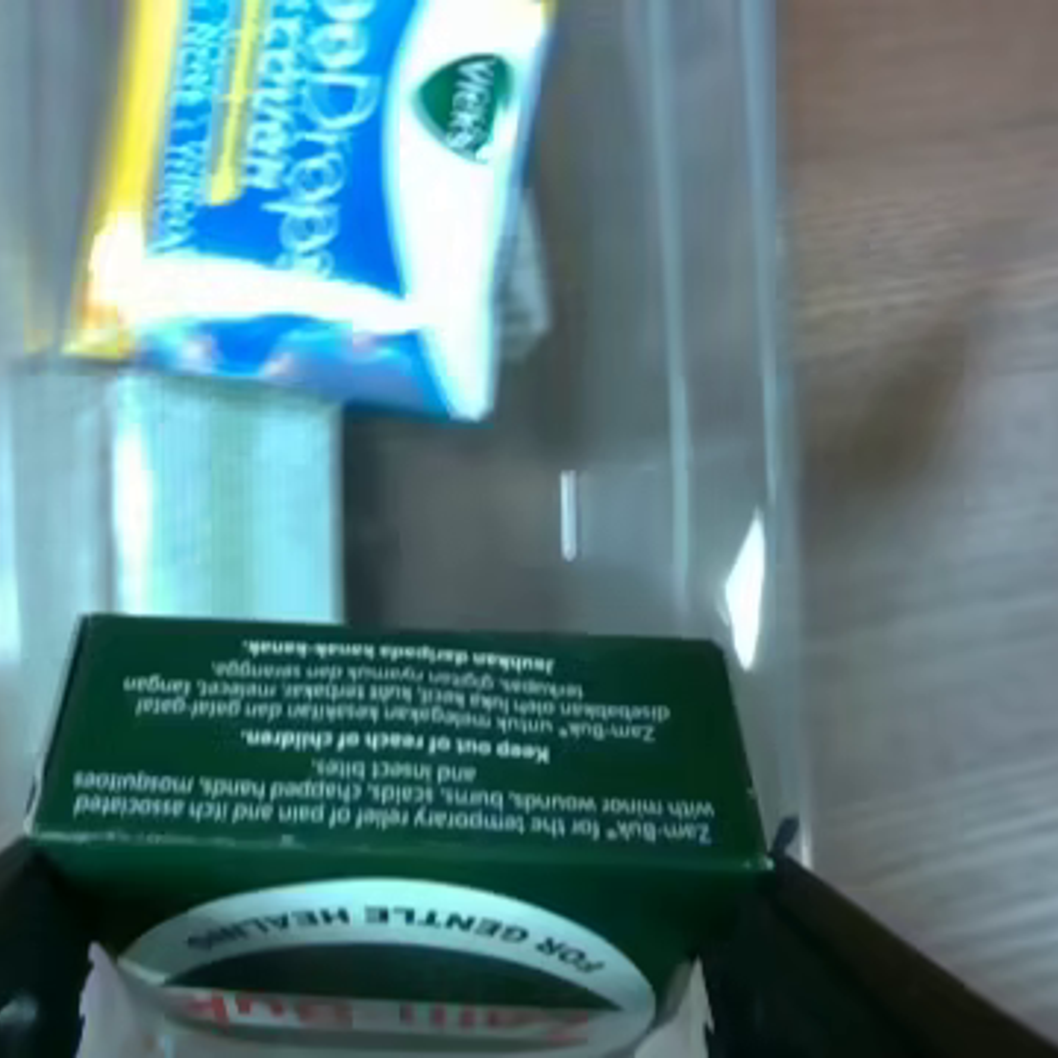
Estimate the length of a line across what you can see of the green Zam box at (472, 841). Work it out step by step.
Actual span ≈ 6.1 cm
Opposite edges: (30, 824), (764, 853)
Apparent span = sqrt((764 - 30)^2 + (853 - 824)^2) = 735 px
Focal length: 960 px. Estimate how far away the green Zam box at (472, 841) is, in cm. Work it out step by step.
Distance = focal length * actual span / apparent span = 960 * 6.1 / 735 = 8.0 cm
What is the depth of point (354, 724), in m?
0.09
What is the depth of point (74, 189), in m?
0.24
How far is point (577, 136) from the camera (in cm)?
26.0
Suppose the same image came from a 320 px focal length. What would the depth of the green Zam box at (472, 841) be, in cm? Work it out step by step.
Distance = focal length * actual span / apparent span = 320 * 6.1 / 735 = 2.7 cm
